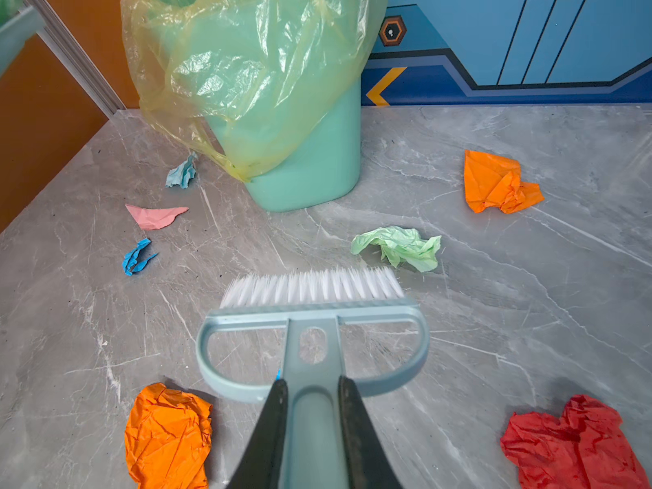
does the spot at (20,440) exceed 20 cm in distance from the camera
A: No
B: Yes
B
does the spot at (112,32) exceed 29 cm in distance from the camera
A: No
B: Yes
B
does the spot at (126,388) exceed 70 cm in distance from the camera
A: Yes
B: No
B
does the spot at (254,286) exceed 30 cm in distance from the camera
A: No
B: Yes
A
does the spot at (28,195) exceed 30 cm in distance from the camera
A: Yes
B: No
A
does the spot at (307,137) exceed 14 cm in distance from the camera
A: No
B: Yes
B
